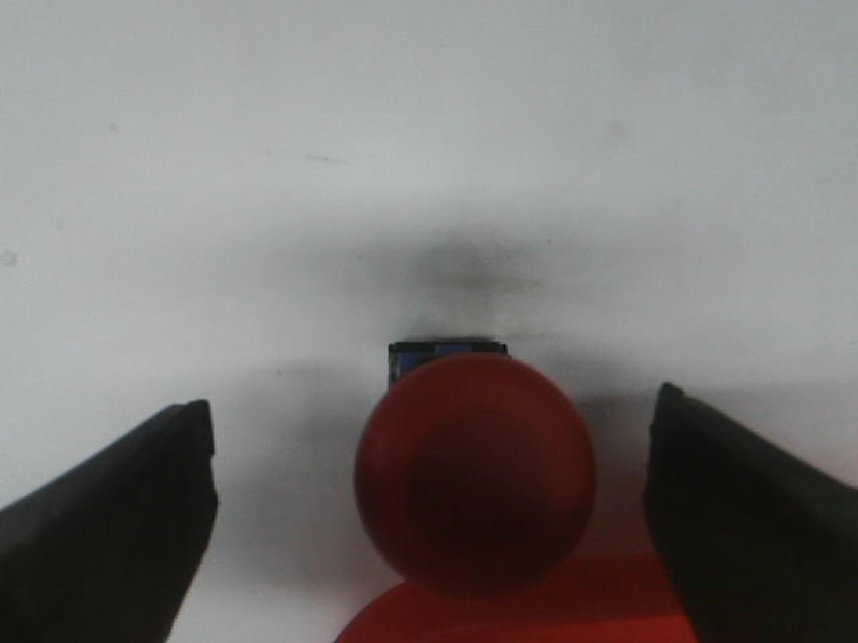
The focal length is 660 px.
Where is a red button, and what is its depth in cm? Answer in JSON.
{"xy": [475, 472], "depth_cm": 10.3}
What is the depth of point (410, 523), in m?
0.102
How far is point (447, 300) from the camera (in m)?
0.182
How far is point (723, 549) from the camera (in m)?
0.093
